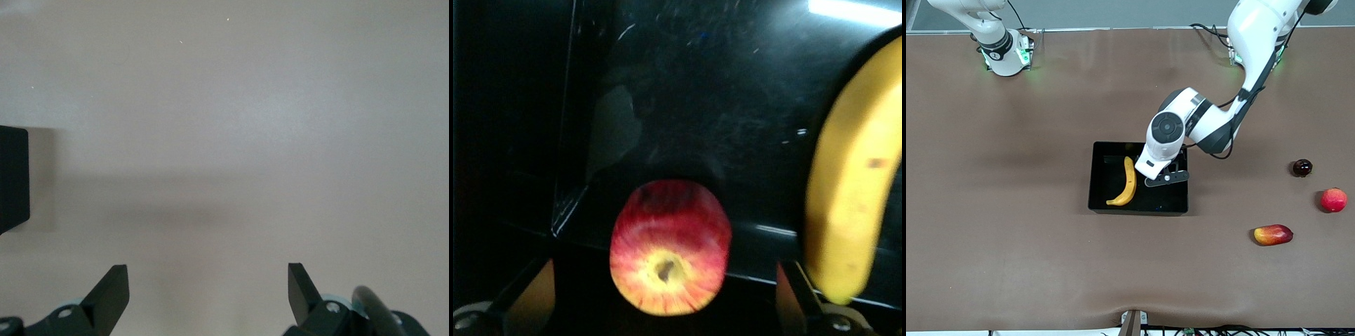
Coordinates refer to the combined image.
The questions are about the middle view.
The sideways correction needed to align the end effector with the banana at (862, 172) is 10 centimeters right.
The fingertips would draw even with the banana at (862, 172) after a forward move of 4 centimeters.
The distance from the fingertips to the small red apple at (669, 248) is 3 centimeters.
